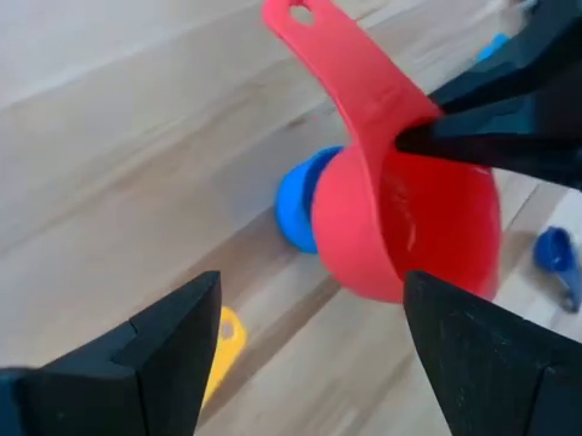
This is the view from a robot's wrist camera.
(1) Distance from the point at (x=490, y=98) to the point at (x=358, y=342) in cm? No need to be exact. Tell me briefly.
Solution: 22 cm
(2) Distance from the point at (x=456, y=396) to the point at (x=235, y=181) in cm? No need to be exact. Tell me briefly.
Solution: 22 cm
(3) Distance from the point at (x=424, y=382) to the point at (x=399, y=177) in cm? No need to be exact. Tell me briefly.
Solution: 24 cm
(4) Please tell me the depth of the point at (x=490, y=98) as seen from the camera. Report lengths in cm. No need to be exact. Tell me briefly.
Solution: Roughly 15 cm from the viewpoint.
